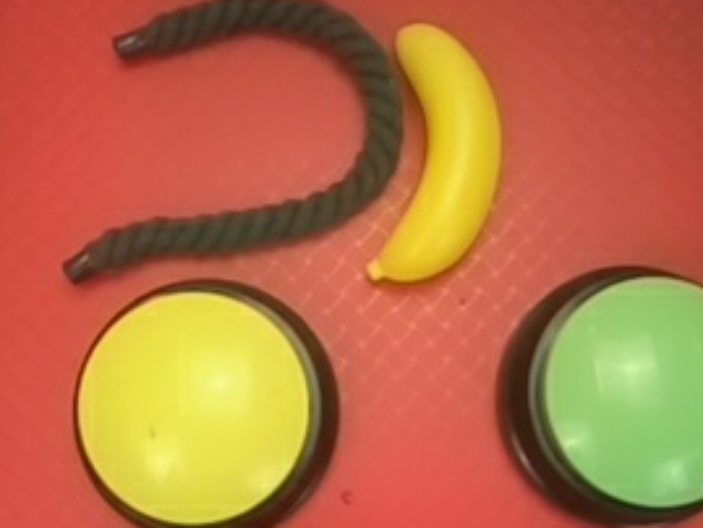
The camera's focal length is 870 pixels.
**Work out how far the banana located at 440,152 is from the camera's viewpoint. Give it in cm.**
Approx. 28 cm.

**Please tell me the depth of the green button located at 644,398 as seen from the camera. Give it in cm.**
Approx. 25 cm.

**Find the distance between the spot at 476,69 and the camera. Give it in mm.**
Approx. 292 mm.

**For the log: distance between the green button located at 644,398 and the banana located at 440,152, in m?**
Approx. 0.10 m.

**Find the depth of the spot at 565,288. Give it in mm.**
Approx. 277 mm.

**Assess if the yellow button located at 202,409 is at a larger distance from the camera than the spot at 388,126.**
No.

